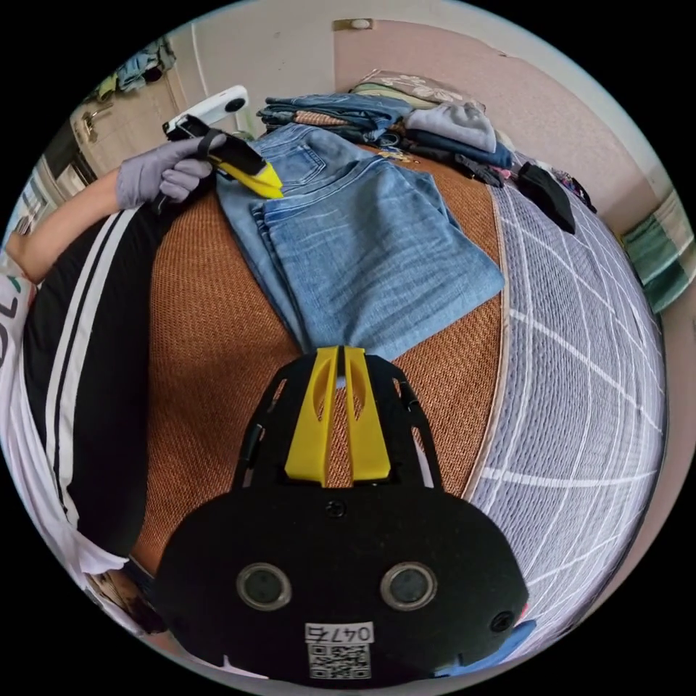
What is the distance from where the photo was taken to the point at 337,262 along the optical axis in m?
0.259

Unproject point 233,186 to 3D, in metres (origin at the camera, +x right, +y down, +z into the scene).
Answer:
(-0.248, -0.355, 0.302)

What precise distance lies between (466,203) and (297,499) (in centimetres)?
51.1

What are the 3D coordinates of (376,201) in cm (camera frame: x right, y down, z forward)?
(4.2, -24.6, 27.4)

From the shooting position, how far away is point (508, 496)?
0.195 metres

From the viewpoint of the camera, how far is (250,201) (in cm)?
29.0

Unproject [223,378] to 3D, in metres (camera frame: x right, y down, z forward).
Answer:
(-0.165, 0.031, 0.235)

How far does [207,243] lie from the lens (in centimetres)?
29.5

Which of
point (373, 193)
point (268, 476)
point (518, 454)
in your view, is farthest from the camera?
point (373, 193)

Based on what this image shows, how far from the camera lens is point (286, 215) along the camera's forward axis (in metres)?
0.278

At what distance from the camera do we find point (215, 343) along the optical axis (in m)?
0.249

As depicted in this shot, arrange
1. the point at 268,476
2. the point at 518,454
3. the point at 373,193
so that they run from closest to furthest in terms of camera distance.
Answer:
the point at 268,476, the point at 518,454, the point at 373,193

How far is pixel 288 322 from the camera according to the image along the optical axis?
0.246 meters

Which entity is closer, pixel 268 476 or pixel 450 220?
pixel 268 476

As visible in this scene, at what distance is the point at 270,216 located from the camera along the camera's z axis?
273mm

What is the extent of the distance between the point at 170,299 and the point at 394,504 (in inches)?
16.31

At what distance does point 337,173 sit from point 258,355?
1.178ft

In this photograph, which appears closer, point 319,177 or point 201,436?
point 201,436

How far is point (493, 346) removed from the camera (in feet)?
0.806

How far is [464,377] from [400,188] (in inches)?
12.98

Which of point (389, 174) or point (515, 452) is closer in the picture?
point (515, 452)

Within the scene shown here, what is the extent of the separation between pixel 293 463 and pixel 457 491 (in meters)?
0.249

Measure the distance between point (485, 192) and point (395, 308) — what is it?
435 mm
